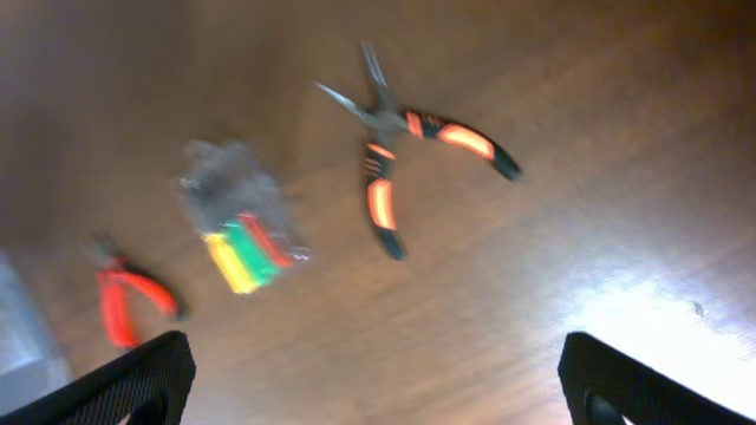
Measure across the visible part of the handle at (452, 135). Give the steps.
True size ≈ 9.6 cm
Opposite edges: (404, 113), (518, 166)
Size in the image = sqrt((518 - 404)^2 + (166 - 113)^2) = 126 px
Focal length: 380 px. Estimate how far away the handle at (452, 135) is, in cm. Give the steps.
Depth = focal length * true size / size in the image = 380 * 9.6 / 126 = 29.0 cm
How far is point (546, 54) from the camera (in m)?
0.281
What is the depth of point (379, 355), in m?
0.318
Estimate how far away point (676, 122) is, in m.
0.271
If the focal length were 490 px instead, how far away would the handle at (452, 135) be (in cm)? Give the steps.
Depth = focal length * true size / size in the image = 490 * 9.6 / 126 = 37.3 cm
